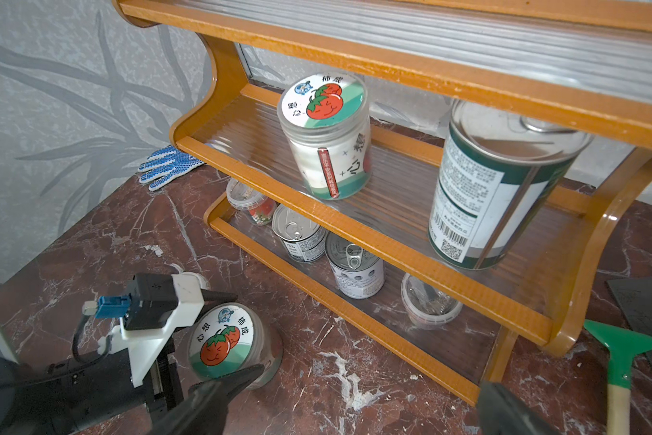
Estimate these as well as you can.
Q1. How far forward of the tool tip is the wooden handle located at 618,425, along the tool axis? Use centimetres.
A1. 10.5

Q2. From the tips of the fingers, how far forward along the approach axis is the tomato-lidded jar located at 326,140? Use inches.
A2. 7.0

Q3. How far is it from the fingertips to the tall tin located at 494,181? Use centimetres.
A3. 12.7

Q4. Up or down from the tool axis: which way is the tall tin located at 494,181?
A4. up

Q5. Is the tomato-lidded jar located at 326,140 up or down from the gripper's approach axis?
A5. up

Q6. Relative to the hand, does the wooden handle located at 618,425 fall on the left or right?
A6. right

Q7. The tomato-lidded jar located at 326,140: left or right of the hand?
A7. left

